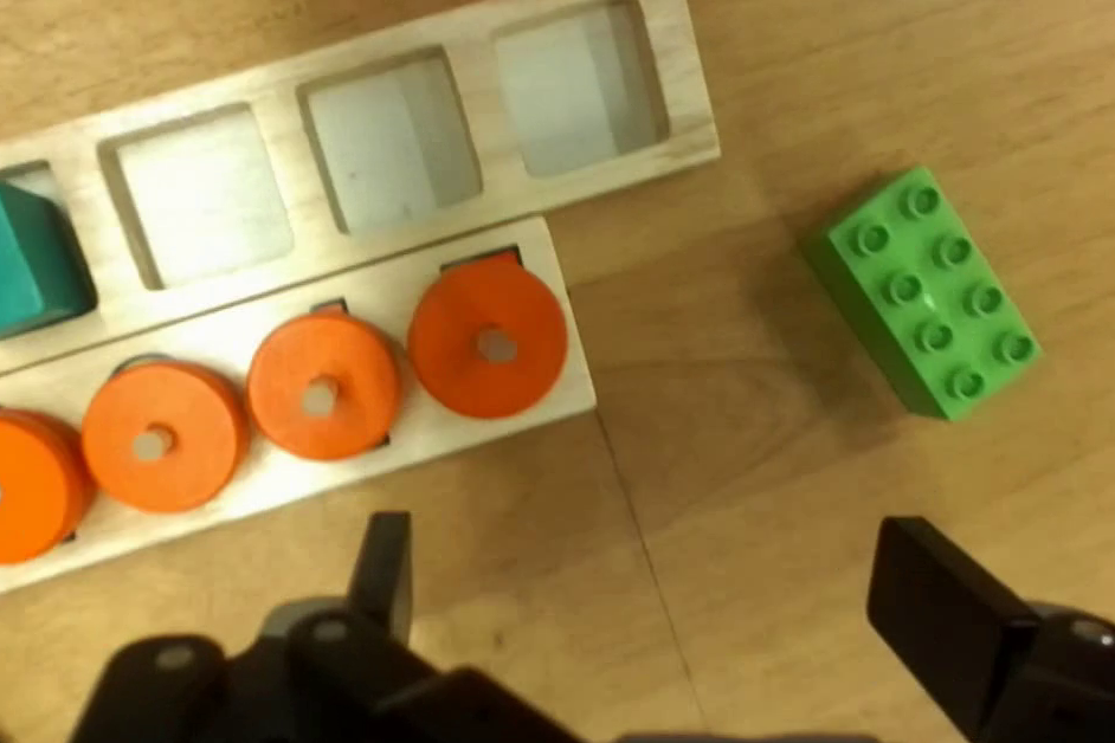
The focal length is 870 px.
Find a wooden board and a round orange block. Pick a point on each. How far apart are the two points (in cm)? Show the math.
Wooden board: pixel (503, 108), depth ≈ 21.8 cm
Round orange block: pixel (166, 421), depth ≈ 20.4 cm
Offset across the image ≈ 11.2 cm
Depth offset = 21.8 − 20.4 = 1.4 cm
Distance = √(offset across the image² + depth offset²) = √(11.2² + 1.4²) = 11.3 cm
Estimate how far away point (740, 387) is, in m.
0.246
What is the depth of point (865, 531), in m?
0.255
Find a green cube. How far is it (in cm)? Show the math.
Position in the image: (897, 262)
Edges: (860, 205), (989, 396)
Apparent span = √((989 − 860)² + (396 − 205)²) = 230 px
True span ≈ 6.0 cm
Distance = focal length × true span / apparent span = 870 × 6.0 / 230 = 22.7 cm
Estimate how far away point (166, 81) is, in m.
0.223
